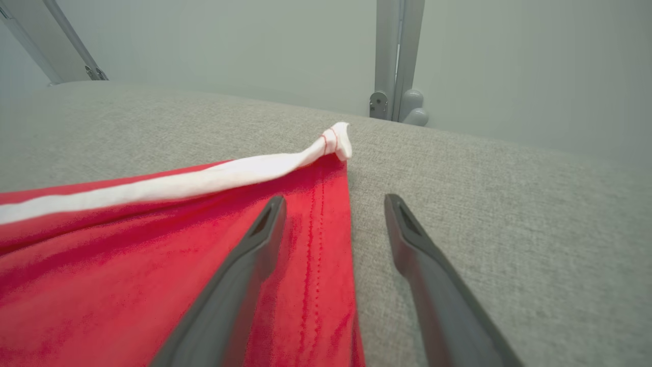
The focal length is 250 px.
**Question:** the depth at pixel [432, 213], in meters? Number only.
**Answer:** 0.125

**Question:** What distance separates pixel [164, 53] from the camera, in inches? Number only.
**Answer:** 26.0

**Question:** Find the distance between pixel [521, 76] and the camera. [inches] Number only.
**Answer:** 15.2

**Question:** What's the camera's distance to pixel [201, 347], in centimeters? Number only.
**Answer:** 5.5

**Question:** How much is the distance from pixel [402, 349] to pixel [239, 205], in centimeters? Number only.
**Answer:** 9.0

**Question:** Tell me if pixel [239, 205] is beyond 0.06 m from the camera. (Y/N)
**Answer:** Y

